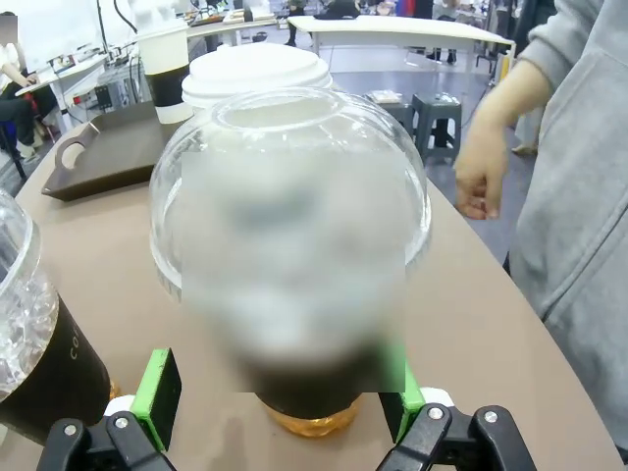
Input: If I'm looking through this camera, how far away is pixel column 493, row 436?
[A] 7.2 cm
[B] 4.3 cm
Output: [A]
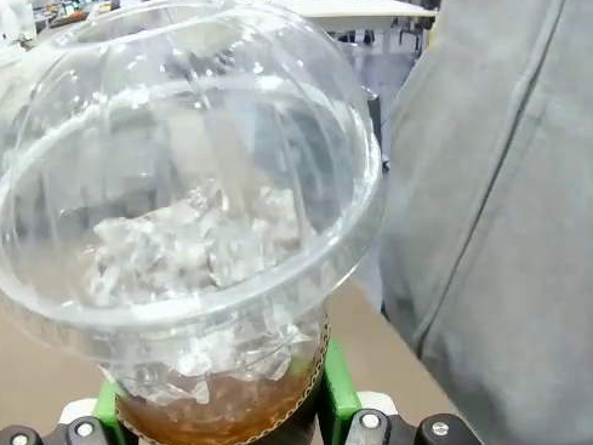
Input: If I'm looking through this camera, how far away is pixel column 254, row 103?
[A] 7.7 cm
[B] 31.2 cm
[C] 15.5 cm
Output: [A]
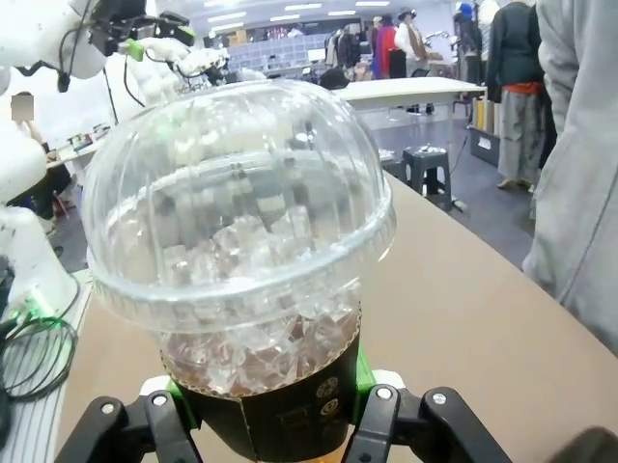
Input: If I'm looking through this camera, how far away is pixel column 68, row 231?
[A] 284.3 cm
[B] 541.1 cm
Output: [A]
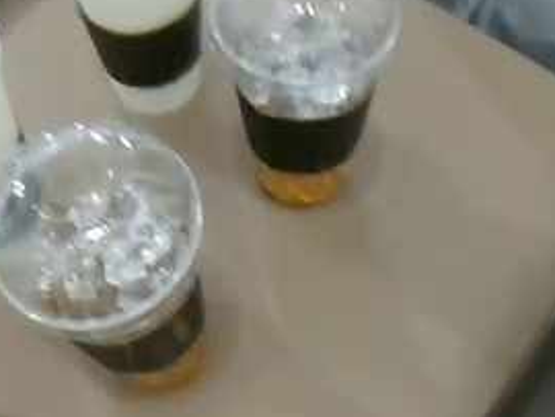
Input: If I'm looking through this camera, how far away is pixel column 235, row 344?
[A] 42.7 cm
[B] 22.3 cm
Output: [A]
